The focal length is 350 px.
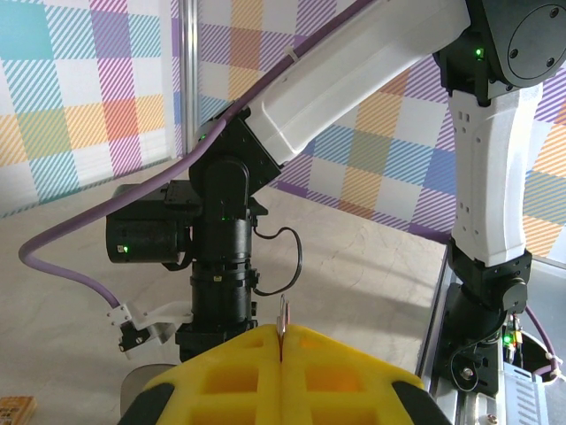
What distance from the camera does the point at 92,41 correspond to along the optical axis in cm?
69.3

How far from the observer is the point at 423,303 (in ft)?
1.74

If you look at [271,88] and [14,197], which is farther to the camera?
[14,197]

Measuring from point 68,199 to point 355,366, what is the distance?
2.518 ft

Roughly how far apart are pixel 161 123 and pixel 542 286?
0.91 metres

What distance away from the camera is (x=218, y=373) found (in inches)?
2.83

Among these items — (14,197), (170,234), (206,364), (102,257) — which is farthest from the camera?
(14,197)

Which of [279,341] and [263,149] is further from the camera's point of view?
[263,149]

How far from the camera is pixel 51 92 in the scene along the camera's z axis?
2.144 ft

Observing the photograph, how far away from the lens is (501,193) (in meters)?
0.34

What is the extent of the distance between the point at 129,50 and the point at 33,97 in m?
0.24

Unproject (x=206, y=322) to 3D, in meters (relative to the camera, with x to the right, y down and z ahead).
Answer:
(-0.062, 0.095, 0.302)

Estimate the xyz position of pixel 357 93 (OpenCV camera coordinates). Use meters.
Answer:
(0.060, -0.091, 0.261)

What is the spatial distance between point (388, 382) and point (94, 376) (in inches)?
15.74

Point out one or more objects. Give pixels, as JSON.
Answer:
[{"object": "keys", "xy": [283, 317]}]

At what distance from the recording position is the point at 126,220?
0.29 m

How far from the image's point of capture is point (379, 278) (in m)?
0.57

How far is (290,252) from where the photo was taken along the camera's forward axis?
61.2 centimetres
